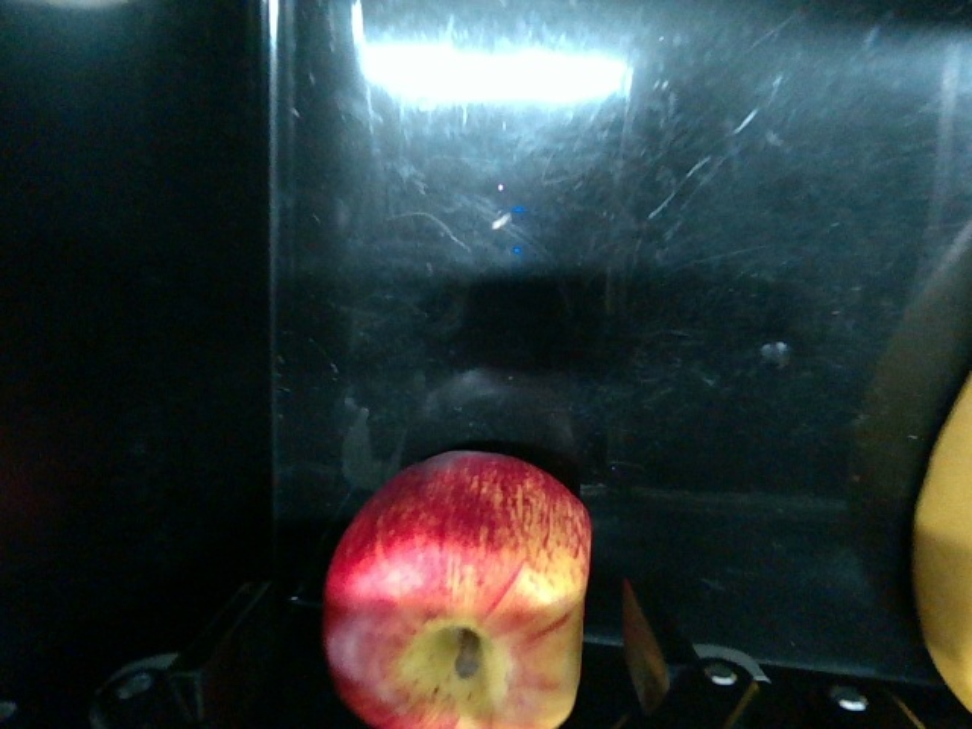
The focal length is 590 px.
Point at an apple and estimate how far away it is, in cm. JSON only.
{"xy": [459, 614], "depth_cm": 13.0}
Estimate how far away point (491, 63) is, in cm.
15.4
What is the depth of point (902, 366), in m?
0.172
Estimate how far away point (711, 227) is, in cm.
16.4
